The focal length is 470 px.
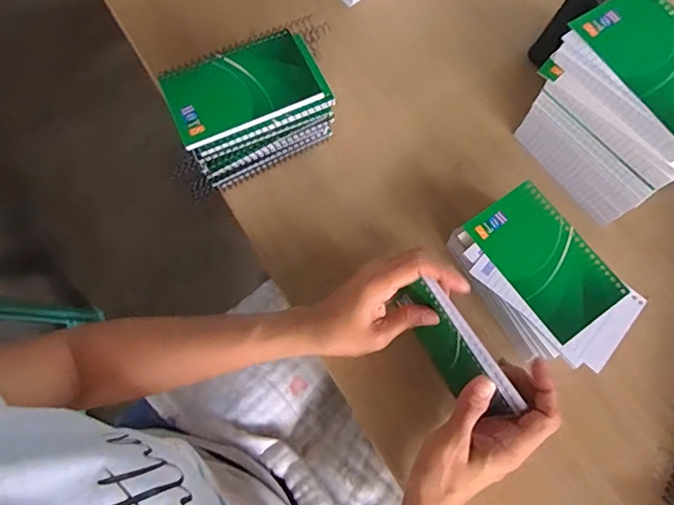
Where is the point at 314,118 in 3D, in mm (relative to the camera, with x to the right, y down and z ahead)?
(-21, -127, 444)

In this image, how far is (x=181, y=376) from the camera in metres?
0.401

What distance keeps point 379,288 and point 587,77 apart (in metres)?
0.240

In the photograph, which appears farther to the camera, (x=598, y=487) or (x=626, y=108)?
(x=598, y=487)

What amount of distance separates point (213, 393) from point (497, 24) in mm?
562

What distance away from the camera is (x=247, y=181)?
490 mm

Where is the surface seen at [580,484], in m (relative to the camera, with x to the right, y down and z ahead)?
(0.213, 0.203, 0.412)

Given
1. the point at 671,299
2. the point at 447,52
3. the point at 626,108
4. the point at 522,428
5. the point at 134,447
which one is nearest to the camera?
the point at 134,447

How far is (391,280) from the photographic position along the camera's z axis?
358 millimetres

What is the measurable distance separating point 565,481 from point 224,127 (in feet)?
1.421

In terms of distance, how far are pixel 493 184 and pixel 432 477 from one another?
0.970ft

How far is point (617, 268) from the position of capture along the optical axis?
459 millimetres

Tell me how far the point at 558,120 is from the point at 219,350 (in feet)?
1.213

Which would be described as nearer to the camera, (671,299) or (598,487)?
(598,487)

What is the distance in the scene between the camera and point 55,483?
0.224 meters

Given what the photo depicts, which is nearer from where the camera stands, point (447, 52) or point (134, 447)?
point (134, 447)

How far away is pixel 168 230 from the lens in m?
1.600

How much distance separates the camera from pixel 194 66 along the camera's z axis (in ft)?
1.427

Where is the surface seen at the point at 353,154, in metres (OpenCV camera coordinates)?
(0.018, -0.106, 0.507)

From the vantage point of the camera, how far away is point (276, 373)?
599 mm

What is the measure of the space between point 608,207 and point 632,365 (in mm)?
150

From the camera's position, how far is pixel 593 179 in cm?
45.3

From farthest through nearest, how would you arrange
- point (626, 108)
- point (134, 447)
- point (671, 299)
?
point (671, 299) → point (626, 108) → point (134, 447)
